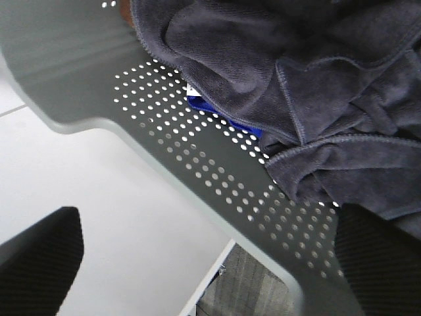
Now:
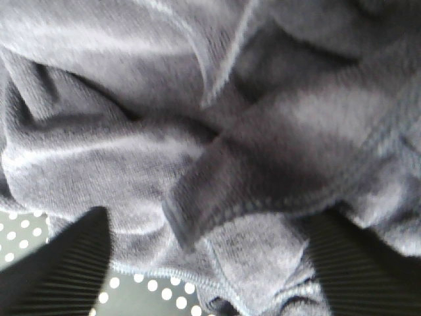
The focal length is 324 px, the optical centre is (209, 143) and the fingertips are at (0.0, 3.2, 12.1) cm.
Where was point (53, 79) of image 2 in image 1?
out of view
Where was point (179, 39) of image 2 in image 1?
out of view
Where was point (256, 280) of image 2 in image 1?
[317, 117]
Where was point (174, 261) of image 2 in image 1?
[250, 116]
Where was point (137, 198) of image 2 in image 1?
[247, 65]
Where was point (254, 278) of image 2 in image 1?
[316, 116]
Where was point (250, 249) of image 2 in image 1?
[317, 100]
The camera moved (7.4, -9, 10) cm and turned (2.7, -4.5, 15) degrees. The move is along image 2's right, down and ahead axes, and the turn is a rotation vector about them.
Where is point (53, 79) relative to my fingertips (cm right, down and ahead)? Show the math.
In image 1: out of view, so can't triangulate
Depth by eye ~ 14.8 cm
Right of the camera = (x - centre x) * depth / focal length = (53 - 209) * 14.8 / 324 = -7.1 cm
Down from the camera = (y - centre y) * depth / focal length = (79 - 143) * 14.8 / 324 = -2.9 cm
From the fingertips = (right, down, depth) - fingertips = (-7.1, -2.9, 14.8) - (0.0, 3.2, 12.1) = (-7.1, -6.1, 2.7) cm
Between the fingers? no
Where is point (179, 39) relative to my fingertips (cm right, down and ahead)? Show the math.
In image 1: out of view, so can't triangulate
Depth by eye ~ 11.9 cm
Right of the camera = (x - centre x) * depth / focal length = (179 - 209) * 11.9 / 324 = -1.1 cm
Down from the camera = (y - centre y) * depth / focal length = (39 - 143) * 11.9 / 324 = -3.8 cm
From the fingertips = (right, down, depth) - fingertips = (-1.1, -3.8, 11.9) - (0.0, 3.2, 12.1) = (-1.1, -7.0, -0.2) cm
Between the fingers? no
